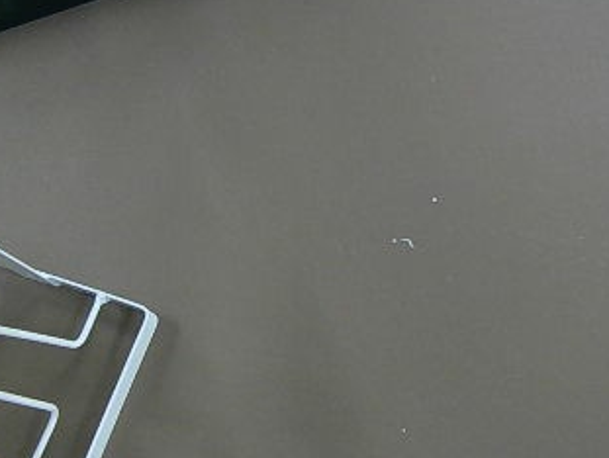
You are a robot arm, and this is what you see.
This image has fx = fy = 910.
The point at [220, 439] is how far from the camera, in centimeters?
43.7 cm.
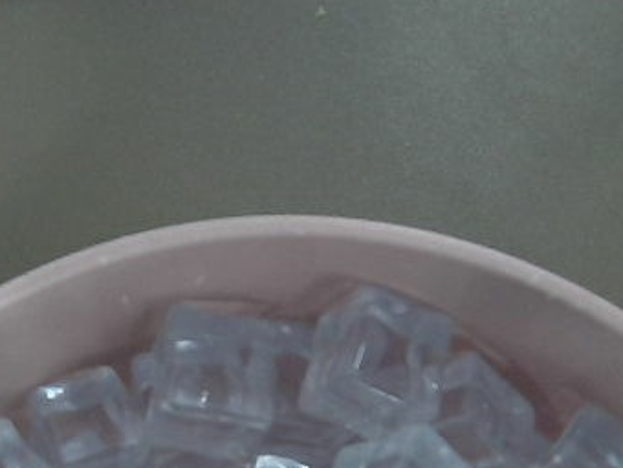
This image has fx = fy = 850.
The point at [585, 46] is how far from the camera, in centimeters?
25.9 cm.
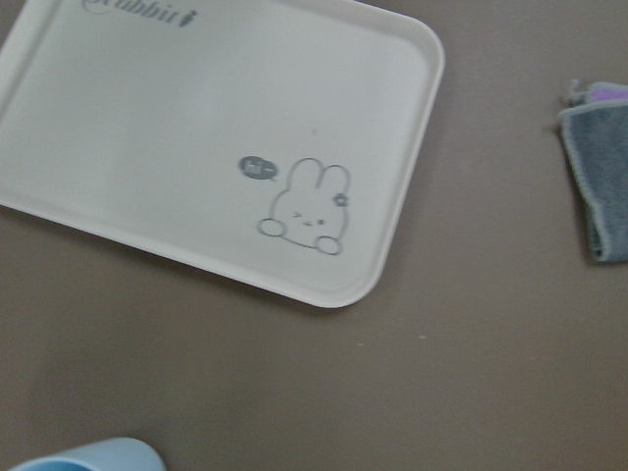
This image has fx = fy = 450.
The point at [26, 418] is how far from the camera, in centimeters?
28.8 cm.
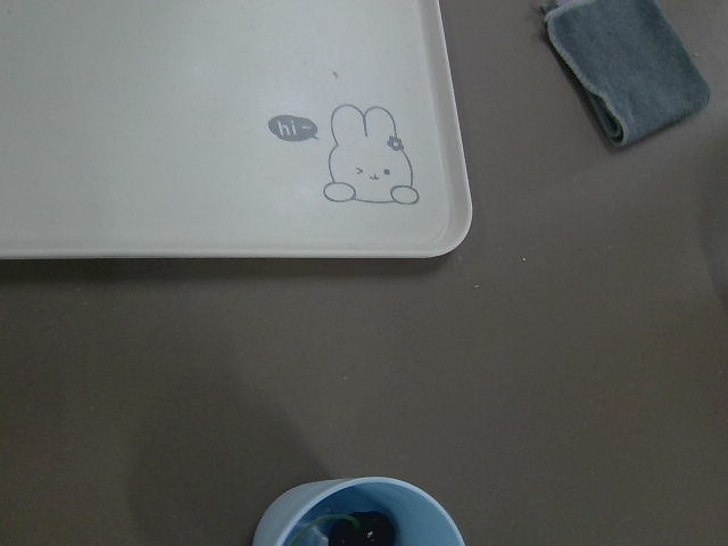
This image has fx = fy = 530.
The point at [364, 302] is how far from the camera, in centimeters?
29.4 cm.
